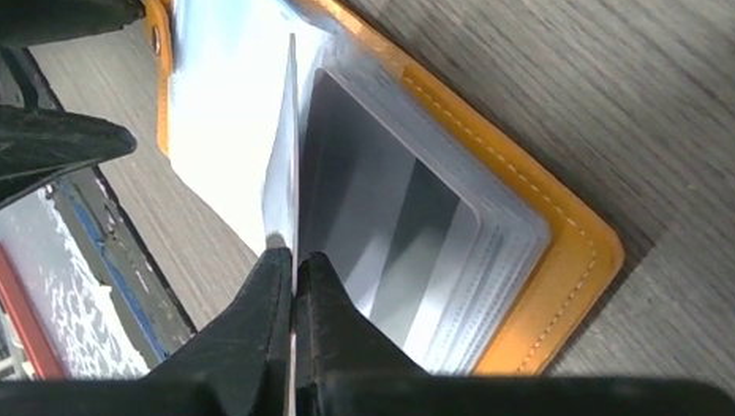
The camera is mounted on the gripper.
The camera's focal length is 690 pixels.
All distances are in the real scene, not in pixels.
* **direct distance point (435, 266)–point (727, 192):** 6 cm.
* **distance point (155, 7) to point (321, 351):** 16 cm.
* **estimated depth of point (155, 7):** 22 cm.
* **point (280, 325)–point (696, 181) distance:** 7 cm.
